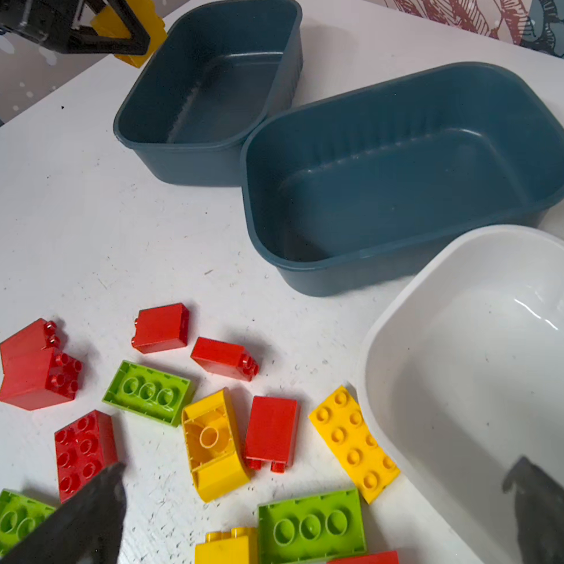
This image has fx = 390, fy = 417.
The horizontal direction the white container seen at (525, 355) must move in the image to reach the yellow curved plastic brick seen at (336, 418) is left.
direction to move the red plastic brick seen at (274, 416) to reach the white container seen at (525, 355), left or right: right
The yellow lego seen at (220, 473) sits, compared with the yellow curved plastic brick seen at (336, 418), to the left in the photo.
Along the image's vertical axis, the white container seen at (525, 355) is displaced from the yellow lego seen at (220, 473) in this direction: up.
